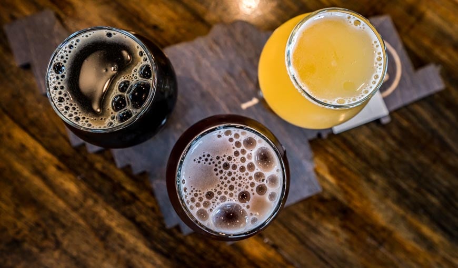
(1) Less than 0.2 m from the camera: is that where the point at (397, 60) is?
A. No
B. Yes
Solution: A
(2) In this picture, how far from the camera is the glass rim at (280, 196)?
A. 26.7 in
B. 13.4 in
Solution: B
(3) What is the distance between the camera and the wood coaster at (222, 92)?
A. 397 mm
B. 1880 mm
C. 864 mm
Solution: A
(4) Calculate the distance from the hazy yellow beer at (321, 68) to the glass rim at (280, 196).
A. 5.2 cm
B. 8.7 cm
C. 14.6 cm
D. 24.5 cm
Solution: B
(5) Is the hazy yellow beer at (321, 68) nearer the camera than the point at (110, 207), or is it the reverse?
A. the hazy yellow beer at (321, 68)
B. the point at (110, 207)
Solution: A
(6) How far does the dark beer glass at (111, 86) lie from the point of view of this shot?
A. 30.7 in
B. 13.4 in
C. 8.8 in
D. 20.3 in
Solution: B
